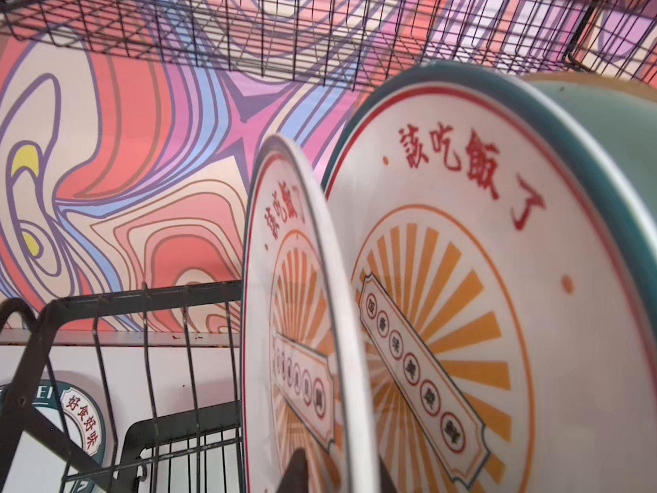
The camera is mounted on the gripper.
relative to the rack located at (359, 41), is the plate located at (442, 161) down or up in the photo down
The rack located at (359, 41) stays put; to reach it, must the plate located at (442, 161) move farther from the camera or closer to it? farther
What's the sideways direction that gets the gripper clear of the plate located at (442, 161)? left
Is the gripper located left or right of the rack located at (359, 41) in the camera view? left
